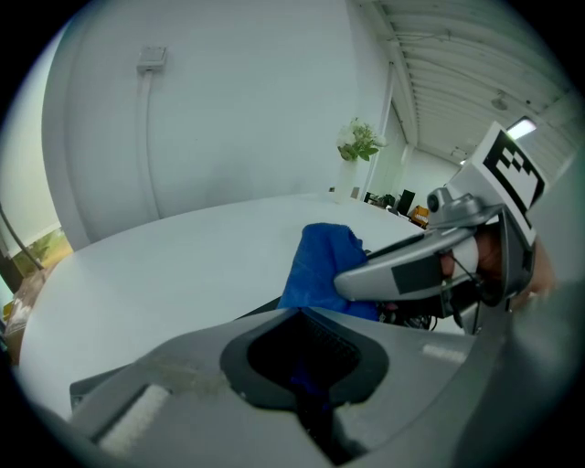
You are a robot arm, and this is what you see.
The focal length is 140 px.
- What is the distance between the camera and point (287, 137)? No need to be exact.
- 22 inches
- Identify the one closer to the camera: point (223, 172) or point (377, 328).
- point (377, 328)
- Farther one, point (334, 122) or point (400, 132)?
- point (400, 132)
